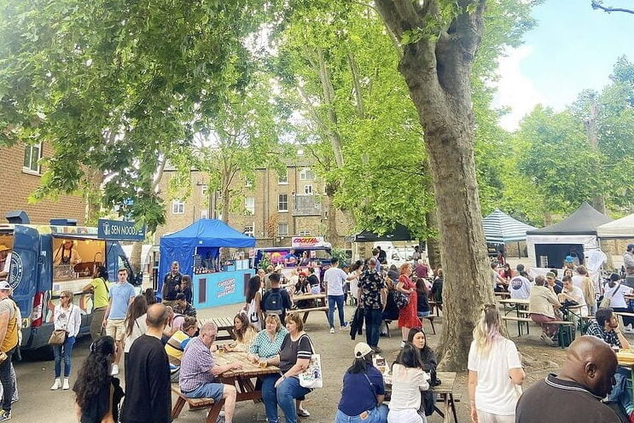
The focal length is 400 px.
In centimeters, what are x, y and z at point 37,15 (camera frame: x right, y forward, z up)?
(-384, 552, 269)

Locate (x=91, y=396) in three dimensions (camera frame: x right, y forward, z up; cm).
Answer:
(-191, 342, -158)

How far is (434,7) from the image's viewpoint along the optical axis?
7.19 m

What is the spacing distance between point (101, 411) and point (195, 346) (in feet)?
4.97

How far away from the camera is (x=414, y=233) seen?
47.8ft

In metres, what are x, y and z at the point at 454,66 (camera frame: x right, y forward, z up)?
(2.54, 7.45, 2.68)

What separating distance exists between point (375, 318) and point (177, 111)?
5.65 meters

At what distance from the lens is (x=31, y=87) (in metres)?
5.89

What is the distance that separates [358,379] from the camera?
4.23 metres

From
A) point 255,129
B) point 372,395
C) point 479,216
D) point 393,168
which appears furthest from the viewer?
point 255,129

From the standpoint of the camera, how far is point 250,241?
18406 mm

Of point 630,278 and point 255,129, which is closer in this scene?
point 630,278

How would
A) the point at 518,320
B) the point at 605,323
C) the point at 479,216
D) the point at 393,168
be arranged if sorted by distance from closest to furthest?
the point at 605,323
the point at 479,216
the point at 518,320
the point at 393,168

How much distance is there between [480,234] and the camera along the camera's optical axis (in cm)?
712

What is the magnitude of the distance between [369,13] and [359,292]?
521 inches

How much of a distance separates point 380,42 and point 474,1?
10.3 m

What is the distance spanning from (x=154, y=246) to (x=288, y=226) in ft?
49.1

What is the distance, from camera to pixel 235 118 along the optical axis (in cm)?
2567

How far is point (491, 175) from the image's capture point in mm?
16812

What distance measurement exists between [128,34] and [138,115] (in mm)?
1151

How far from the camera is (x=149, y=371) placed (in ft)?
11.5

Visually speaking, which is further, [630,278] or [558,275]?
[558,275]

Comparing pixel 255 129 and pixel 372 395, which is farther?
pixel 255 129
